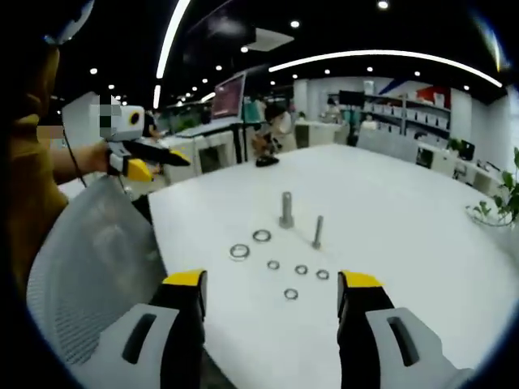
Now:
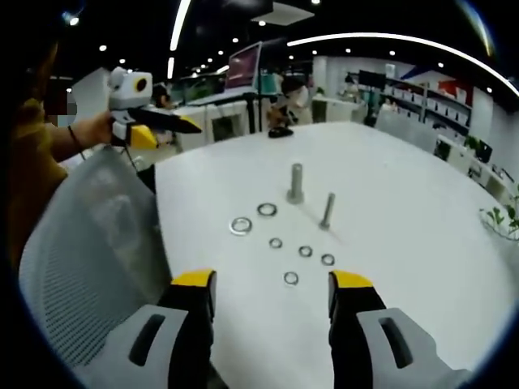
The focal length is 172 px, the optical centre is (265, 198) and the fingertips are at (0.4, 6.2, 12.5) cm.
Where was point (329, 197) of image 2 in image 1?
[318, 219]
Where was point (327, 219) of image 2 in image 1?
[318, 239]
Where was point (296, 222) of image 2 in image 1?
[290, 245]
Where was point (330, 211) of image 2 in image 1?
[320, 232]
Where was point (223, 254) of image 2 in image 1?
[224, 278]
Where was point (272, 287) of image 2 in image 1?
[271, 304]
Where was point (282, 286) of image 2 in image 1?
[282, 302]
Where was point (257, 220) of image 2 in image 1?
[254, 245]
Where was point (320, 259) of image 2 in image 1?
[315, 275]
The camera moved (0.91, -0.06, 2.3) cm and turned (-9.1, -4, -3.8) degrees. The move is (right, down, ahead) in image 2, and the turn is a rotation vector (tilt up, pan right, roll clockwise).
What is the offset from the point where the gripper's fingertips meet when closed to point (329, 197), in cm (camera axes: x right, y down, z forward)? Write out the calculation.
In image 1: (318, 219)
Lens distortion: small
With the camera's turn undone = (318, 219) rotated by (9.1, 4, 3.8) degrees = (330, 196)
Parallax in x = 330 - 329 = 1 px, too small to triangulate
Depth ~ 22.0 cm
Right of the camera ~ 8.7 cm
Down from the camera ~ -0.1 cm
Offset = (right, down, depth) - fingertips = (8.7, -0.1, 22.0) - (0.4, 6.2, 12.5) = (8.3, -6.3, 9.5) cm
Between the fingers? no
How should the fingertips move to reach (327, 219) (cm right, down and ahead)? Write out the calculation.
In image 1: (318, 239)
Lens distortion: small
With the camera's turn undone = (318, 239) rotated by (9.1, 4, 3.8) degrees = (328, 215)
Parallax in y = 215 - 219 = -4 px, too small to triangulate
Depth ~ 23.8 cm
Right of the camera ~ 9.0 cm
Down from the camera ~ 3.1 cm
Offset = (right, down, depth) - fingertips = (9.0, 3.1, 23.8) - (0.4, 6.2, 12.5) = (8.6, -3.1, 11.3) cm
Between the fingers? no
